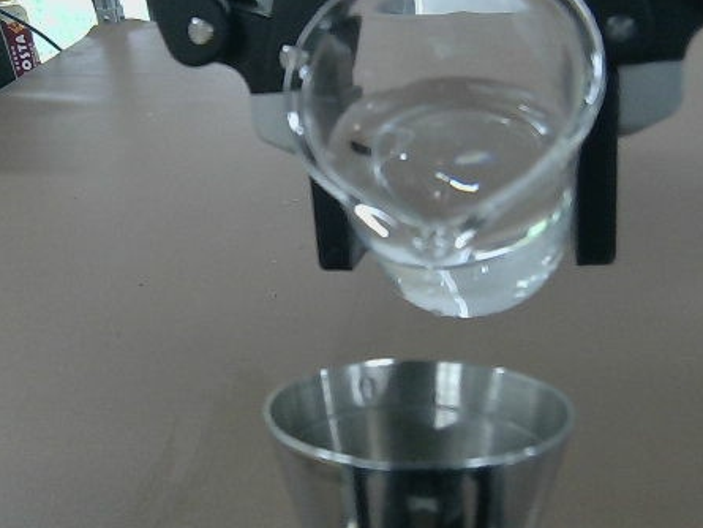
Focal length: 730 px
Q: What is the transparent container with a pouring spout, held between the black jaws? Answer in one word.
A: Beaker
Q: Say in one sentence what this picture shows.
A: A black robot gripper holds a clear beaker of liquid above a shiny metal cup on a brown surface.
Q: Which is nearer to us in this shot, pixel column 427, row 184 or the steel jigger located at column 421, row 468? Tell me briefly.
A: Pixel column 427, row 184, by the look of it.
Q: If you measured straight from pixel column 702, row 119 to pixel column 639, row 247 with a ruler, what would you get? A rough figure will do. Tell me briefly.
A: Somewhere around 27 cm.
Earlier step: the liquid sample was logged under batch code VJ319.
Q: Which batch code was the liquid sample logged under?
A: Batch code VJ319
Q: how far is it pixel column 427, row 184 to the steel jigger located at column 421, row 468
A rough figure will do. Tell me briefly.
A: I'd say 6 cm.
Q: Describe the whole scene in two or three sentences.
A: A gripper with black fingers holds a clear, spouted container with colorless liquid in it. Below it is an open, shiny metal cup, and behind both is a plain brown surface. Part of a dark red item with pale lettering and a dark cable can be seen in the top left corner.
